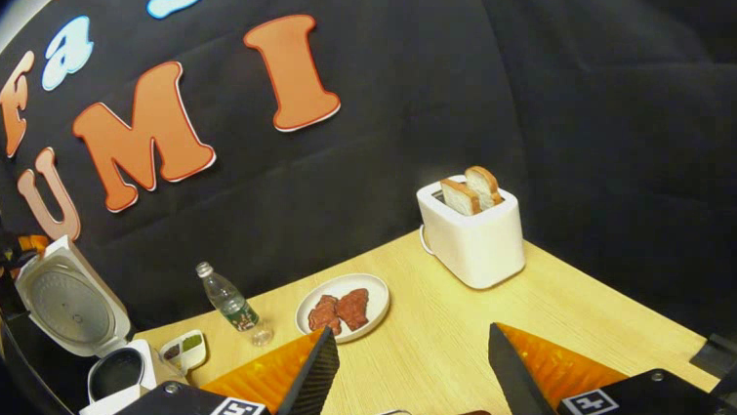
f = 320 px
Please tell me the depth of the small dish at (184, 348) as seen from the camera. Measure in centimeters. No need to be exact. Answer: approx. 60 cm
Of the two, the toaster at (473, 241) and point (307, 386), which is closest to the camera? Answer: point (307, 386)
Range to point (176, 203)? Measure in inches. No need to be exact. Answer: approx. 26 in
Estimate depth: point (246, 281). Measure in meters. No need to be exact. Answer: approx. 0.78 m
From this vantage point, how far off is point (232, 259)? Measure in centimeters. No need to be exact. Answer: approx. 75 cm
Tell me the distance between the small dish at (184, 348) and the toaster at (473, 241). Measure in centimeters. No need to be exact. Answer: approx. 73 cm
